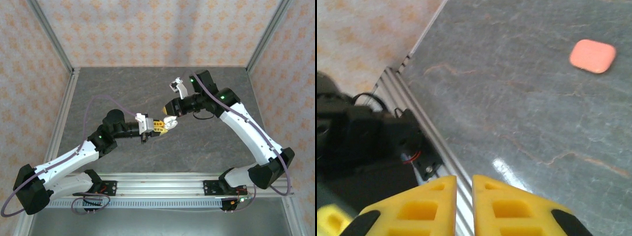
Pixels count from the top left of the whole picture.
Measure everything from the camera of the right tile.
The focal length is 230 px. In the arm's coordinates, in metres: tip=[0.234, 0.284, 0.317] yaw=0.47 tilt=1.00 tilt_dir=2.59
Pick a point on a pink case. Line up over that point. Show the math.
Pink case: at (591, 56)
Going straight down, the gripper lands at: (598, 182)
Offset right in the image ≈ 0.027 m (measured in the arm's xy plane; from this camera angle, the point appears left of the landing spot)
Offset up in the image ≈ 0.181 m
Image right, in the arm's axes = (cos(yaw), sin(yaw)) = (cos(0.47), sin(0.47)) = (0.892, 0.453)
Image up, in the arm's axes = (-sin(yaw), cos(yaw)) = (-0.453, 0.892)
Move = offset right × image right + offset up × image up = 0.027 × (0.892, 0.453) + 0.181 × (-0.453, 0.892) = (-0.058, 0.174) m
Goal = tip + move = (0.234, 0.284) + (-0.058, 0.174) = (0.176, 0.458) m
Length of the move = √((-0.058)² + 0.174²) = 0.183 m
Already lined up (within 0.02 m)? 0.183 ≥ 0.02, so no
